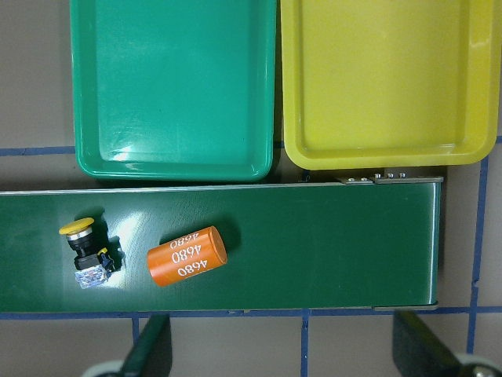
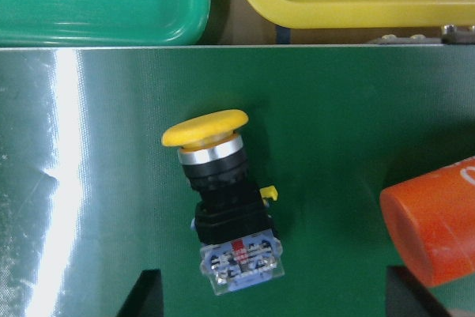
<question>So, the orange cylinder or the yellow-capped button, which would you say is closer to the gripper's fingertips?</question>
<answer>the yellow-capped button</answer>
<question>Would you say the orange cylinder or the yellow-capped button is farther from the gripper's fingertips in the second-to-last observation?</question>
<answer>the yellow-capped button</answer>
